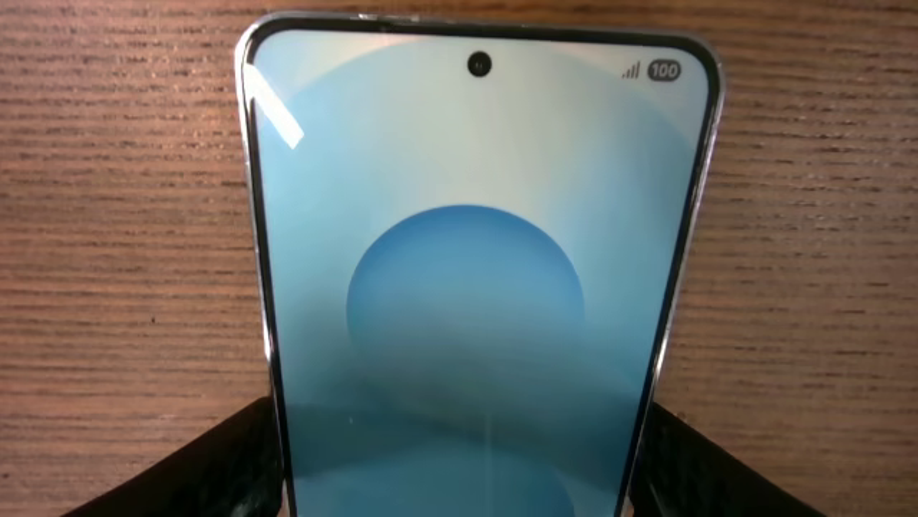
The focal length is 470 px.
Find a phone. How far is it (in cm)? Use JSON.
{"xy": [476, 152], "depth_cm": 7.0}
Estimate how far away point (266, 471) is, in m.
0.085
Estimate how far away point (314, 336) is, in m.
0.080
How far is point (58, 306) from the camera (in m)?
0.090
